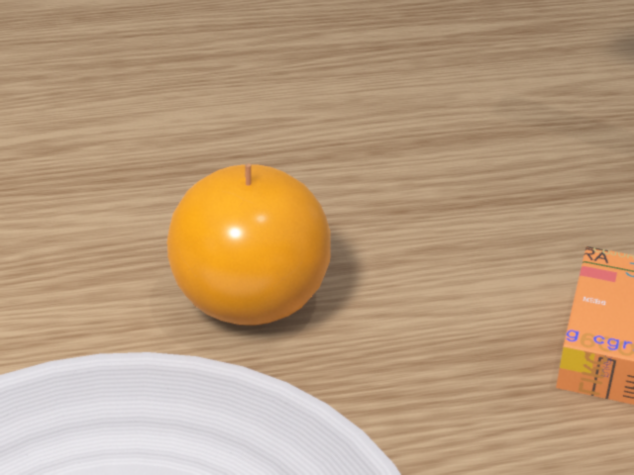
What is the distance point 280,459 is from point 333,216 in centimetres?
17.8

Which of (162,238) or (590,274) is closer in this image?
(590,274)

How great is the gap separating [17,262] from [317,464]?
0.665 feet

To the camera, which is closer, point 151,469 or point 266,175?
point 151,469

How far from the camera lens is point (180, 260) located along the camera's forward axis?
595 mm

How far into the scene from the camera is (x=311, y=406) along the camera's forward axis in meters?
0.561

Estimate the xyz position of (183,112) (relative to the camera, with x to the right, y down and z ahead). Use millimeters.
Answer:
(-76, -71, 765)

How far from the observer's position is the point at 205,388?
571 mm

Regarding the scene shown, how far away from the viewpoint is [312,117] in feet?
2.504

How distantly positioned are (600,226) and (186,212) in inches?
8.77

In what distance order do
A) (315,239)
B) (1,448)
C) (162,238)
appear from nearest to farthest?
(1,448) → (315,239) → (162,238)

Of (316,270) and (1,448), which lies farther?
(316,270)

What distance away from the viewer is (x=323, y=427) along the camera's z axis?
0.553 m

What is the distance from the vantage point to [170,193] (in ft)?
2.311

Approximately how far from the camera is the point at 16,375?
571mm

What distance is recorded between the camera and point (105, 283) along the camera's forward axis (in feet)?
2.123

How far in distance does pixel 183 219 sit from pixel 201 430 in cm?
9.6

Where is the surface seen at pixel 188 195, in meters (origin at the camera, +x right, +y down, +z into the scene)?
(-0.058, -0.019, 0.605)

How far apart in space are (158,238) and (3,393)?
137mm

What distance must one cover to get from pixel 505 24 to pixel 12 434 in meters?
0.440

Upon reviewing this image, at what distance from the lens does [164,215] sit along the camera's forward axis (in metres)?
0.690

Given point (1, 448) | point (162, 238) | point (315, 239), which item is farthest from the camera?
point (162, 238)

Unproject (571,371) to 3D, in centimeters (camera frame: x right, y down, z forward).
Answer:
(11.1, 5.8, 58.8)
